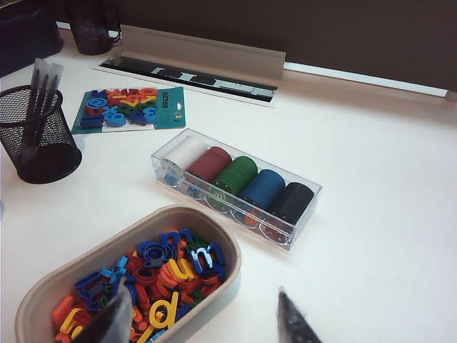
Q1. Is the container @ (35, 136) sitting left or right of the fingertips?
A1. Easy: left.

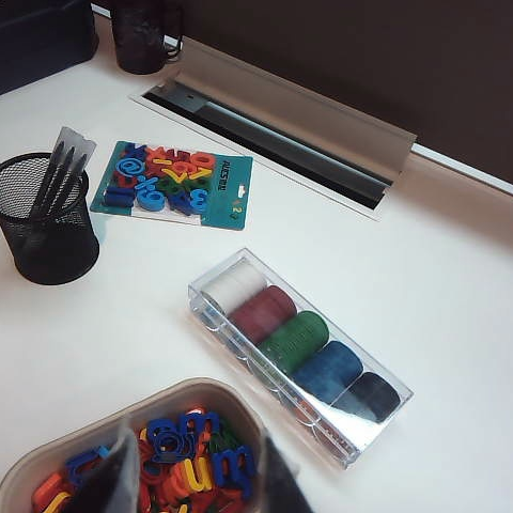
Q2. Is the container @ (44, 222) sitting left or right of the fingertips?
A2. Easy: left.

